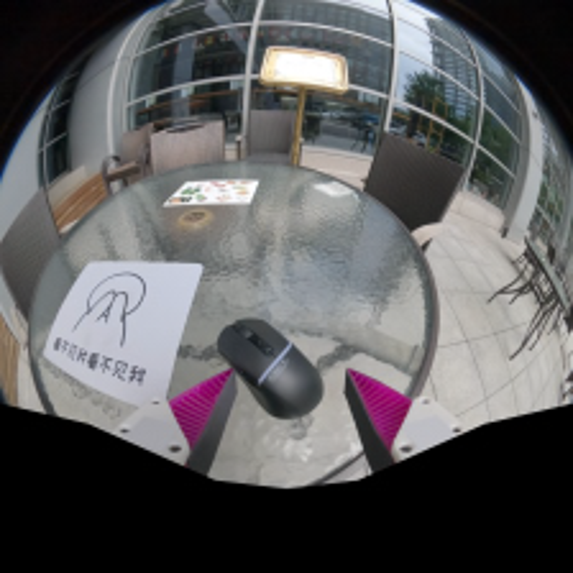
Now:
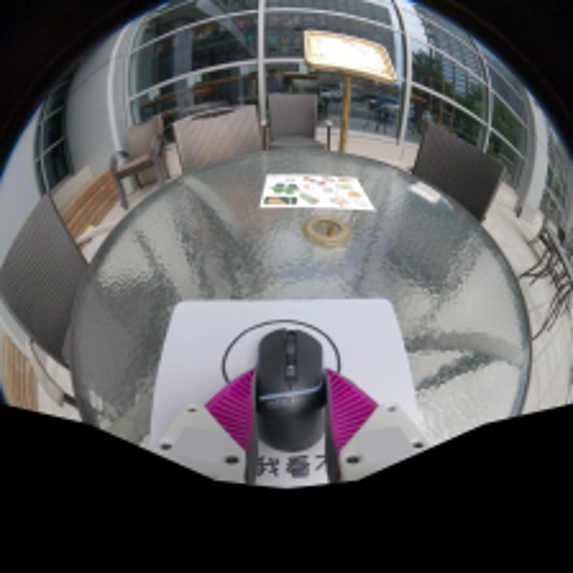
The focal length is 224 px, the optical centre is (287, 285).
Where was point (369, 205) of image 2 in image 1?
[248, 200]
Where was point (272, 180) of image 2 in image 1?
[187, 185]
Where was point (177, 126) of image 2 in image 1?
[153, 138]
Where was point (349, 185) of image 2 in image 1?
[245, 186]
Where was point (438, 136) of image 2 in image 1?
[394, 145]
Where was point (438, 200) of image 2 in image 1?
[343, 195]
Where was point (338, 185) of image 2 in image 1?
[236, 186]
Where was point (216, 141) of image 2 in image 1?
[184, 154]
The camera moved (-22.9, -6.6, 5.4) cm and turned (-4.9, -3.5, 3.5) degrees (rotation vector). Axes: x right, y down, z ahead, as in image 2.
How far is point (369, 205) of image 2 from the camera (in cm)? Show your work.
In image 1: (248, 200)
Lens distortion: too large to triangulate
Depth by eye ≈ 39.9 cm
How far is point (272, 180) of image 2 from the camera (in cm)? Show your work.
In image 1: (187, 185)
Lens distortion: too large to triangulate
Depth by eye ≈ 46.7 cm
